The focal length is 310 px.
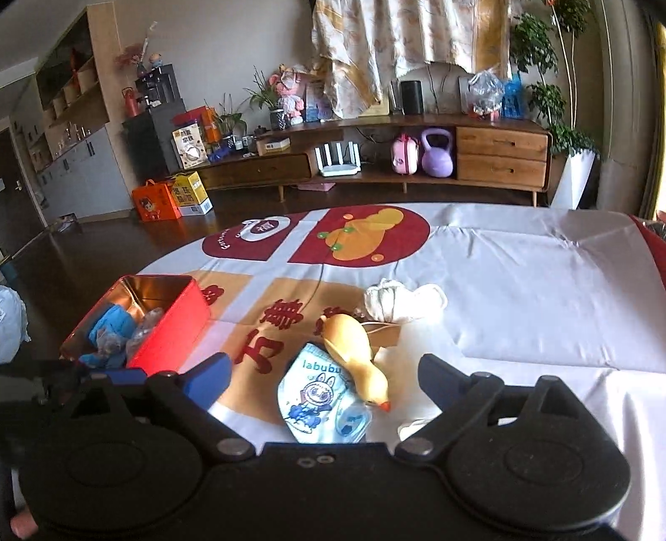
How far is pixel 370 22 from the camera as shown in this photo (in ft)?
4.370

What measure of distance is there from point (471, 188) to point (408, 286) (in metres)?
1.486

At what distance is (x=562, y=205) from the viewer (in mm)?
1383

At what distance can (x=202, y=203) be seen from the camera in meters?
2.100

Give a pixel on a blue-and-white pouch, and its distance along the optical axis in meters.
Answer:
[312, 396], 0.273 meters

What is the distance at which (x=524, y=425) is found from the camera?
0.056 metres

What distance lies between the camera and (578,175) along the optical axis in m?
1.243

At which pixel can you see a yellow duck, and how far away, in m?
(354, 354), 0.286 m

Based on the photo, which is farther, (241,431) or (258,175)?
(258,175)

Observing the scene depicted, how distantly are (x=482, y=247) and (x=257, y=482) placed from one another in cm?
48.4

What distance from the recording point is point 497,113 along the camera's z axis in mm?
1350

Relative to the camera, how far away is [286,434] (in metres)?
0.261

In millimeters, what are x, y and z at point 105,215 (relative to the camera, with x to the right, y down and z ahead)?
(-2498, -642, 2746)

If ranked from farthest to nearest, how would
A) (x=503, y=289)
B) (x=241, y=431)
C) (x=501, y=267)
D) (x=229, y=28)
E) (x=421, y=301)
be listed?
(x=229, y=28) > (x=501, y=267) > (x=503, y=289) > (x=421, y=301) > (x=241, y=431)

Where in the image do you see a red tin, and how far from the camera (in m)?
(174, 329), 0.348 m

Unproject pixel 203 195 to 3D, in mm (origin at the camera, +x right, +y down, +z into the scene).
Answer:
(-936, -551, 2104)

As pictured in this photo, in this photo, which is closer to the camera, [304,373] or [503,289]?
[304,373]

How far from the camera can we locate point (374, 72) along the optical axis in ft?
4.903

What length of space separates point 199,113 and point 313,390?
242.8 cm

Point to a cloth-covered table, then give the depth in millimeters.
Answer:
(543, 291), 353 millimeters

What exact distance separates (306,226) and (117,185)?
2836 mm
